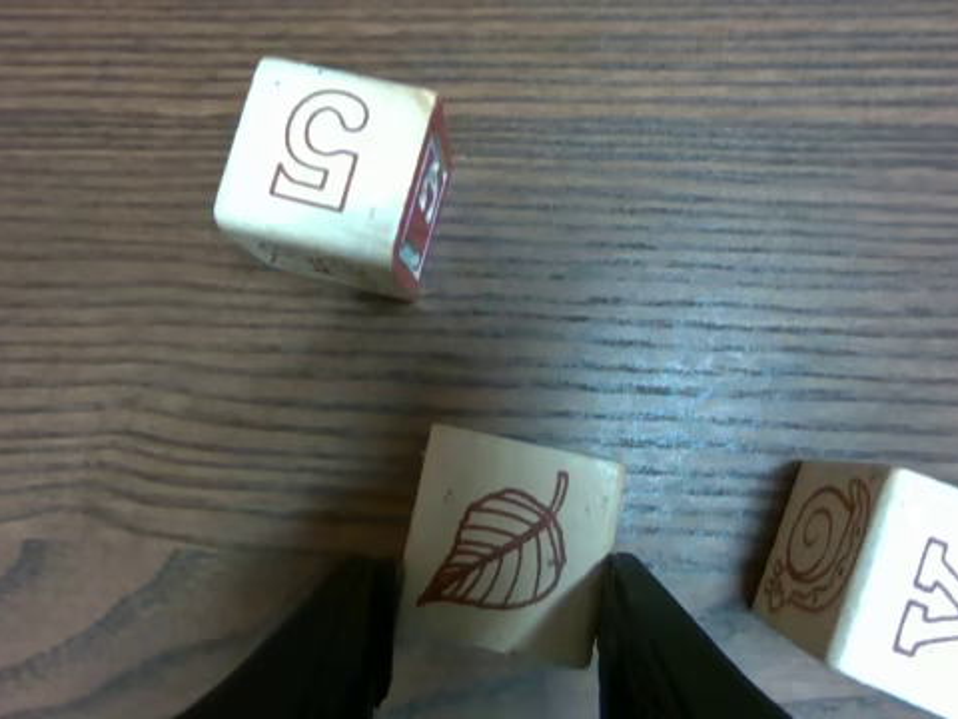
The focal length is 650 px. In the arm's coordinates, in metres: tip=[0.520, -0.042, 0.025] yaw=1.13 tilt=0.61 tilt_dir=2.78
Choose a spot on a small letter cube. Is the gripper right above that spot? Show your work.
Small letter cube: at (515, 518)
Where the gripper would land: (470, 590)
Gap right in the image ≈ 0.007 m
Gap up in the image ≈ 0.011 m
Image right, in the arm's axes = (cos(yaw), sin(yaw)) = (cos(1.13), sin(1.13)) = (0.427, 0.904)
Image up, in the arm's axes = (-sin(yaw), cos(yaw)) = (-0.904, 0.427)
Move = gap right * image right + gap up * image up = 0.007 * (0.427, 0.904) + 0.011 * (-0.904, 0.427) = (-0.007, 0.011) m
New position = tip + move = (0.520, -0.042) + (-0.007, 0.011) = (0.513, -0.031) m
Length of the move = sqrt((-0.007)^2 + 0.011^2) = 0.013 m
Lined up (within 0.02 m)? 0.013 < 0.02, so yes
